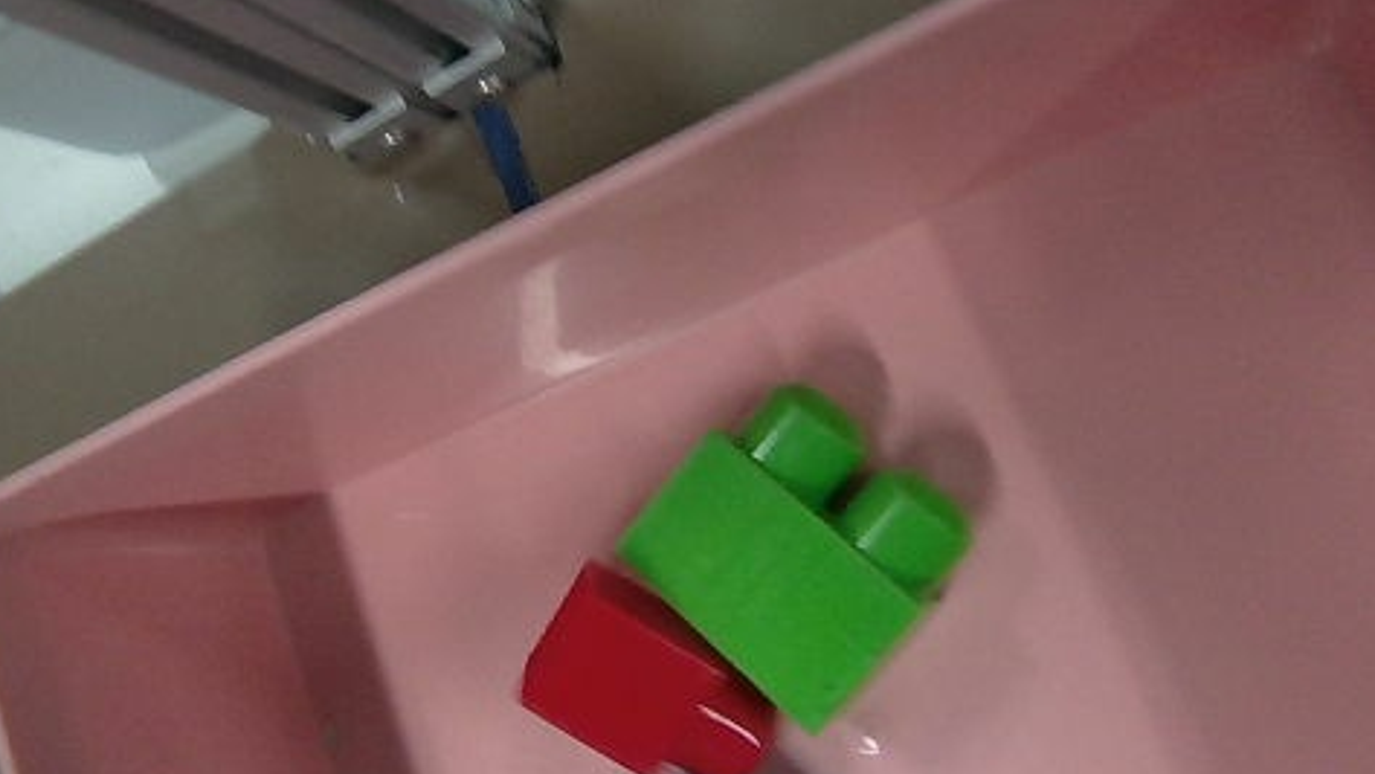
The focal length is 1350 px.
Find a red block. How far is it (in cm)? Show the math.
Pixel: (625, 676)
Edges: (550, 627), (764, 755)
Apparent size = √((764 − 550)² + (755 − 627)²) = 249 px
Real size ≈ 5.8 cm
Depth = focal length × real size ÷ apparent size = 1350 × 5.8 ÷ 249 = 31.4 cm
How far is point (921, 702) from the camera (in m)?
0.32
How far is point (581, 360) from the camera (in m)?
0.35
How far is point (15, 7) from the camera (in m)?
0.26
